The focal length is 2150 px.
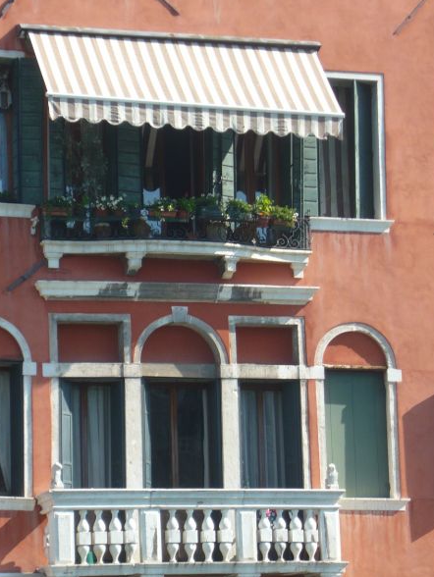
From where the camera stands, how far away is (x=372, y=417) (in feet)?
87.2

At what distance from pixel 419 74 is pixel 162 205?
4.13 m

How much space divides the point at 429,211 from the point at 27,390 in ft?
18.8

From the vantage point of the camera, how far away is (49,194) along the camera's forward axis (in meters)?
25.8

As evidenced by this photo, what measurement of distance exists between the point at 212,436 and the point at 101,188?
10.8 feet

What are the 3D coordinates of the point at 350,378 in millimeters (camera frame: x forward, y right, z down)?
(26641, 1646, 1111)

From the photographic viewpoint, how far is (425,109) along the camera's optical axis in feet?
90.1

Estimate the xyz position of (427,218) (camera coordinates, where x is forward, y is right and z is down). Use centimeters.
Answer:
(2719, 266, -89)

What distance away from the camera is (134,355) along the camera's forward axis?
25.7 metres

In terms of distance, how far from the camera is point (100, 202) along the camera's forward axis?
25580 millimetres

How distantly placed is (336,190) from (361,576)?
494cm

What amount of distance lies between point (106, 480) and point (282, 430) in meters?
2.32

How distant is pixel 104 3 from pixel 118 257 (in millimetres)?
3247

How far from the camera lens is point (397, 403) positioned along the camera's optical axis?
2656 cm

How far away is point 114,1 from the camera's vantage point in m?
26.6

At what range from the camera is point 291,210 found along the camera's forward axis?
2629cm

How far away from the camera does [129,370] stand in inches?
1008

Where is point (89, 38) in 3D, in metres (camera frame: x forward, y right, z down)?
(26.12, -1.54, -3.03)
